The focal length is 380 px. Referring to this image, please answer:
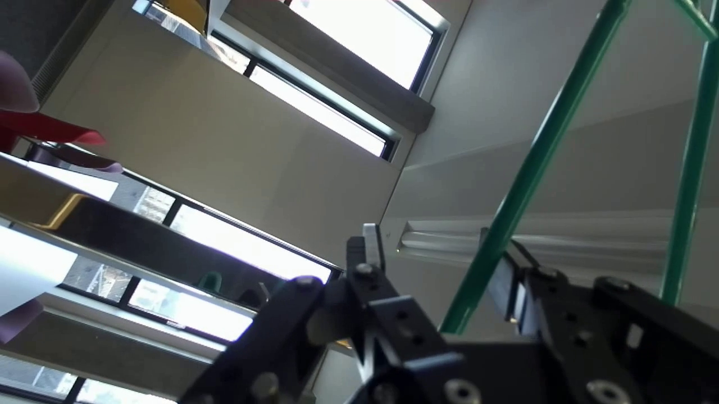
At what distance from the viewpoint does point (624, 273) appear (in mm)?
1119

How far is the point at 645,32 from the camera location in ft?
6.462

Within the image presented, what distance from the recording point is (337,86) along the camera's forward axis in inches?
143.34

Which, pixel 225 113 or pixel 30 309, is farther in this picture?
pixel 225 113

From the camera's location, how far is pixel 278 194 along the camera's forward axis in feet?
11.242

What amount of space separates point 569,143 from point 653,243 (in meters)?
0.564

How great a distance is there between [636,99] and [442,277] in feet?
4.080

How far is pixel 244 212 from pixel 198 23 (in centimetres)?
149.6

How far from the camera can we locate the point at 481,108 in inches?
121.04

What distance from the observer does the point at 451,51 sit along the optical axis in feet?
13.800

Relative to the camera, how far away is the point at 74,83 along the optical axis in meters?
2.929

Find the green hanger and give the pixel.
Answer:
(523, 188)

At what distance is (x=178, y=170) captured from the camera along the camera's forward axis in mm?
3167

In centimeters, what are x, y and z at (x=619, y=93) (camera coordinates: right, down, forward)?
(133.3, -54.2, 192.7)

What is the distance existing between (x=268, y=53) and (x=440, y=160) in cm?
207.3

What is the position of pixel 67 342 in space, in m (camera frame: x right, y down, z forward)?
(-1.962, 0.967, 2.634)

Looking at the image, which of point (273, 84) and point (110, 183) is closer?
point (110, 183)

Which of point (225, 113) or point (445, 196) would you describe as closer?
point (445, 196)
